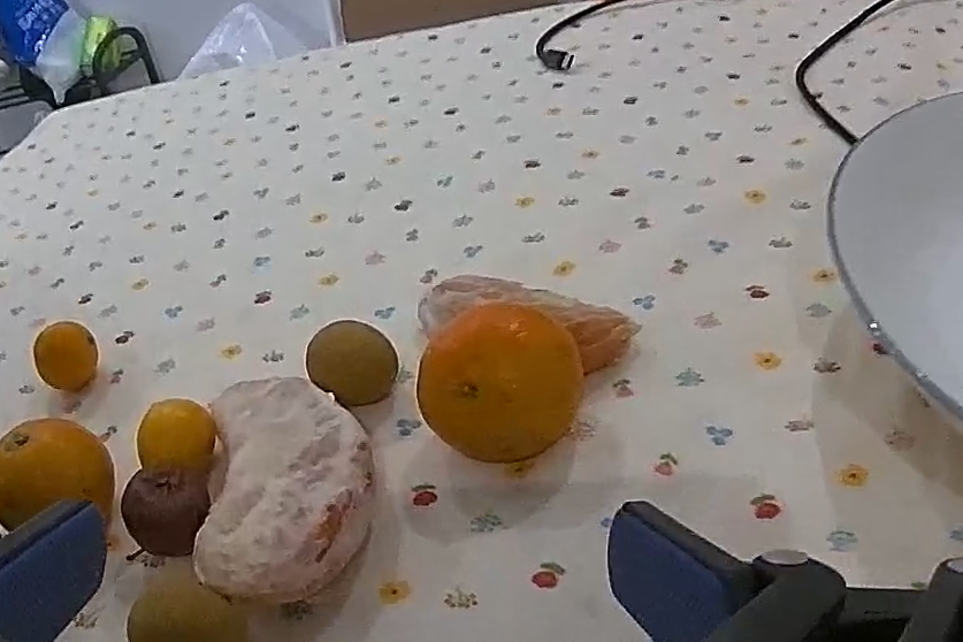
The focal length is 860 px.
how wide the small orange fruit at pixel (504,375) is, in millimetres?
42 mm
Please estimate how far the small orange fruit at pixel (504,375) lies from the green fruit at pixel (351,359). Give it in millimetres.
59 mm
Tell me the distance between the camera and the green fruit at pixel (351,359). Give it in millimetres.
252 mm
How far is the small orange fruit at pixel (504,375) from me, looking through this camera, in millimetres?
207 mm
